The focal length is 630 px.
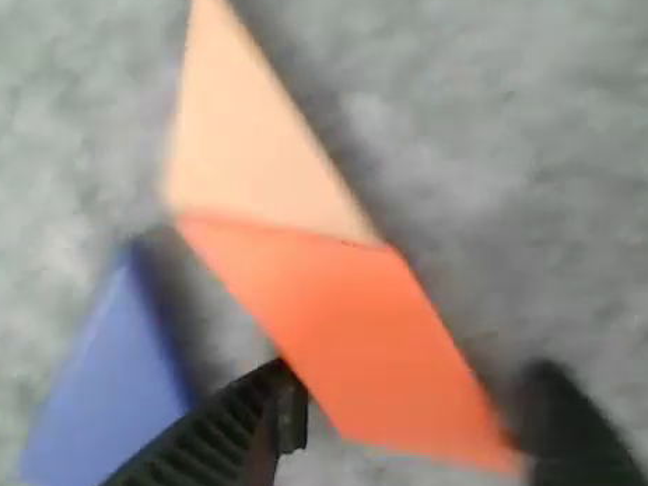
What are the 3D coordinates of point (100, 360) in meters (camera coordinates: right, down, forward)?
(-0.038, 0.020, 0.108)

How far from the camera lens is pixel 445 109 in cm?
10.0

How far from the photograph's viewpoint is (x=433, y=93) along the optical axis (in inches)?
3.90

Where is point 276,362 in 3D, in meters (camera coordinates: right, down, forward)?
(-0.009, 0.021, 0.113)

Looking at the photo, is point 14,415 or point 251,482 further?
point 14,415

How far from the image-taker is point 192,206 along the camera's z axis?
10.4 cm

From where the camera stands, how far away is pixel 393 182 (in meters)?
0.104

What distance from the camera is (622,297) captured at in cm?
10.9

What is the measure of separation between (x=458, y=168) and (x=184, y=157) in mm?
44

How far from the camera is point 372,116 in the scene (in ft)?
0.330

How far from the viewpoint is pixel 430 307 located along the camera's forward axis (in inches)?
4.15

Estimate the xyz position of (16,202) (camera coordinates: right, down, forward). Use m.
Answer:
(-0.050, -0.007, 0.107)

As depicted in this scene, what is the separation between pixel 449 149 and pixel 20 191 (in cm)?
7.0

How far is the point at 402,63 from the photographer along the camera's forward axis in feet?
0.321

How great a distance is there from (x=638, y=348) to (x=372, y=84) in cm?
6.8

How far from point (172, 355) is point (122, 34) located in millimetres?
52

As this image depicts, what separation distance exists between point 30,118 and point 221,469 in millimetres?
62

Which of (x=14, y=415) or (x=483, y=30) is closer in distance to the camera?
(x=483, y=30)

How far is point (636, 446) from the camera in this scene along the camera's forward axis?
4.70 inches

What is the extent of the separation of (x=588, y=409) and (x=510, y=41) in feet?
0.200
